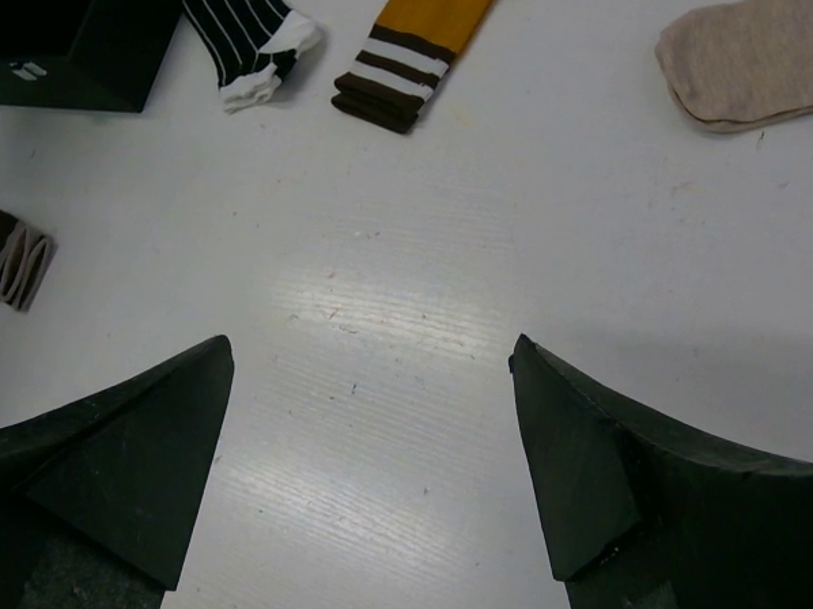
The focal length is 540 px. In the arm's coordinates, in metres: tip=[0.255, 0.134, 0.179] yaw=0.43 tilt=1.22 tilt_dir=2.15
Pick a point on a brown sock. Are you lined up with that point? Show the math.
Brown sock: at (736, 63)
Spot straight below the gripper: (499, 405)
Offset right in the image ≈ 0.146 m
Offset up in the image ≈ 0.182 m
Image right, in the arm's axes = (cos(yaw), sin(yaw)) = (cos(0.43), sin(0.43)) = (0.909, 0.417)
Image up, in the arm's axes = (-sin(yaw), cos(yaw)) = (-0.417, 0.909)
Move = offset right * image right + offset up * image up = 0.146 * (0.909, 0.417) + 0.182 * (-0.417, 0.909) = (0.057, 0.226) m
Goal = tip + move = (0.255, 0.134) + (0.057, 0.226) = (0.312, 0.360) m
Distance to move = sqrt(0.057^2 + 0.226^2) = 0.233 m
Lined up (within 0.02 m)? 0.233 >= 0.02, so no
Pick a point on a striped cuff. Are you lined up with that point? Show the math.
Striped cuff: at (397, 71)
Spot straight below the gripper: (499, 405)
Offset right in the image ≈ -0.055 m
Offset up in the image ≈ 0.235 m
Image right, in the arm's axes = (cos(yaw), sin(yaw)) = (cos(0.43), sin(0.43)) = (0.909, 0.417)
Image up, in the arm's axes = (-sin(yaw), cos(yaw)) = (-0.417, 0.909)
Move = offset right * image right + offset up * image up = -0.055 * (0.909, 0.417) + 0.235 * (-0.417, 0.909) = (-0.148, 0.191) m
Goal = tip + move = (0.255, 0.134) + (-0.148, 0.191) = (0.107, 0.325) m
Distance to move = sqrt((-0.148)^2 + 0.191^2) = 0.242 m
Lined up (within 0.02 m)? 0.242 >= 0.02, so no
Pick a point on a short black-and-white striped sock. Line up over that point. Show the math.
Short black-and-white striped sock: at (256, 37)
Spot straight below the gripper: (499, 405)
Offset right in the image ≈ -0.181 m
Offset up in the image ≈ 0.308 m
Image right, in the arm's axes = (cos(yaw), sin(yaw)) = (cos(0.43), sin(0.43)) = (0.909, 0.417)
Image up, in the arm's axes = (-sin(yaw), cos(yaw)) = (-0.417, 0.909)
Move = offset right * image right + offset up * image up = -0.181 * (0.909, 0.417) + 0.308 * (-0.417, 0.909) = (-0.293, 0.204) m
Goal = tip + move = (0.255, 0.134) + (-0.293, 0.204) = (-0.038, 0.338) m
Distance to move = sqrt((-0.293)^2 + 0.204^2) = 0.357 m
Lined up before moving (within 0.02 m)? 0.357 >= 0.02, so no
